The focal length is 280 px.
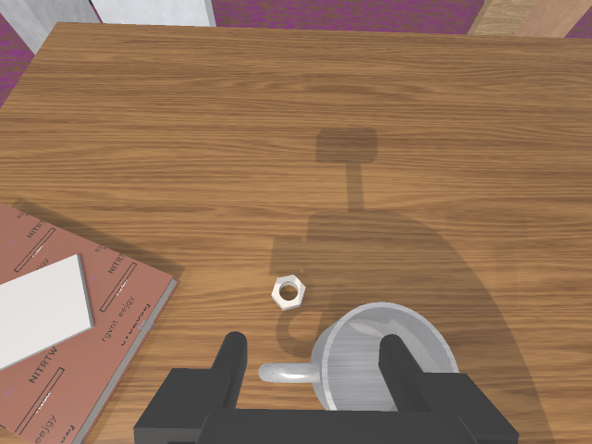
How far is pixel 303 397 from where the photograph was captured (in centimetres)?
21.2

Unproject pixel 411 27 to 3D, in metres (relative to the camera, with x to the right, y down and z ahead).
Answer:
(0.757, -1.280, 1.822)

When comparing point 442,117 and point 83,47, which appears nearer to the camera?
point 442,117

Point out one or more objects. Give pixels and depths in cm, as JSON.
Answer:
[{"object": "tile", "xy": [43, 310], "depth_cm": 21.4}, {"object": "nut", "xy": [286, 282], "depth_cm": 24.1}, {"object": "mug", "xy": [362, 355], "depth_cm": 22.3}, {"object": "book", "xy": [88, 360], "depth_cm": 20.3}]

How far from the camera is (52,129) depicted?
1.054ft

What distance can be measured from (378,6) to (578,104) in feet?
6.758

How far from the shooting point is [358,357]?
0.222 meters

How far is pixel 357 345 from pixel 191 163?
248mm

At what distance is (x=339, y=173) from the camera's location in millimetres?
308

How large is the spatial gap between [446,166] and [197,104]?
1.014 feet

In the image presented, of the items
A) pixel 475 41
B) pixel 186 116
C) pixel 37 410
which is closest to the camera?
pixel 37 410

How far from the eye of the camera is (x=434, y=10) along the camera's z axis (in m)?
1.922

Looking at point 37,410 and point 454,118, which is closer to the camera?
point 37,410

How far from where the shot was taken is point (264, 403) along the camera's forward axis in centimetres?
20.9

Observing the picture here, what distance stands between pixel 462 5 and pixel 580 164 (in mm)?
2365

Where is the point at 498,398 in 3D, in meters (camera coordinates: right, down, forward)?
(0.158, 0.138, 0.216)

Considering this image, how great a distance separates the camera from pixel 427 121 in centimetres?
34.8

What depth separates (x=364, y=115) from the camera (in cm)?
34.9
